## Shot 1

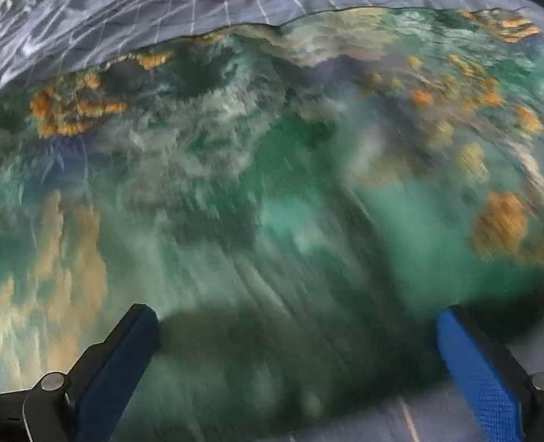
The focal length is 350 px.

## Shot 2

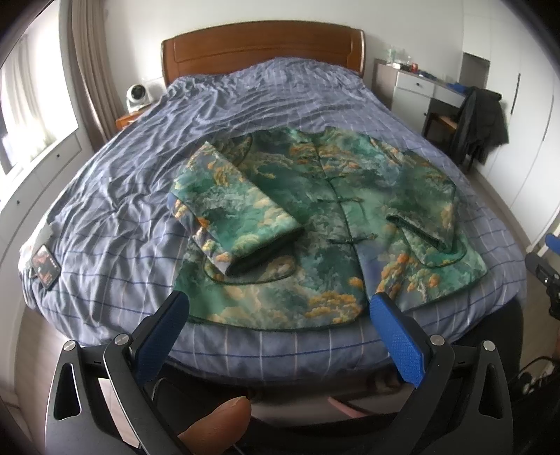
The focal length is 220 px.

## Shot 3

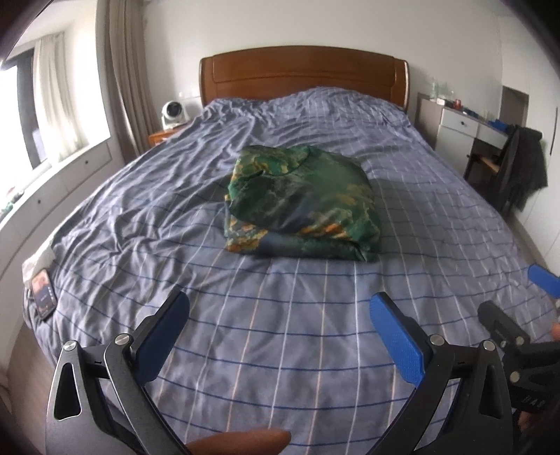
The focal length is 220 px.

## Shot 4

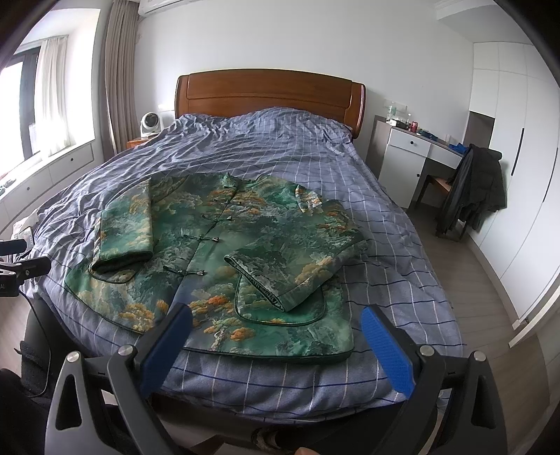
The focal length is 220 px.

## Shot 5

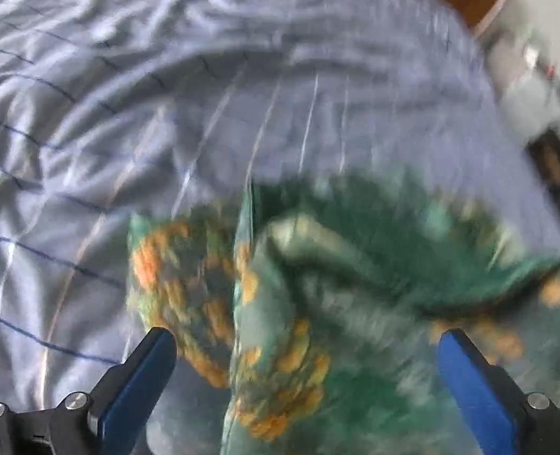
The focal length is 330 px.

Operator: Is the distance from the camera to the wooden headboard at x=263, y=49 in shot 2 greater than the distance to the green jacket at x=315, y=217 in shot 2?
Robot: yep
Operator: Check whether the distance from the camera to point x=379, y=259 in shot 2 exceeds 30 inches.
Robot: nope
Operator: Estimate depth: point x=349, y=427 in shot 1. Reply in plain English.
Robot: By my estimate, point x=349, y=427 in shot 1 is 4.4 inches from the camera.
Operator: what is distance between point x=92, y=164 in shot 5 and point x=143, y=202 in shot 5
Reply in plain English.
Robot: The distance of point x=92, y=164 in shot 5 from point x=143, y=202 in shot 5 is about 2.1 inches.
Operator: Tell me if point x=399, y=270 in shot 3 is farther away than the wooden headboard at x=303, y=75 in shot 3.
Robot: nope
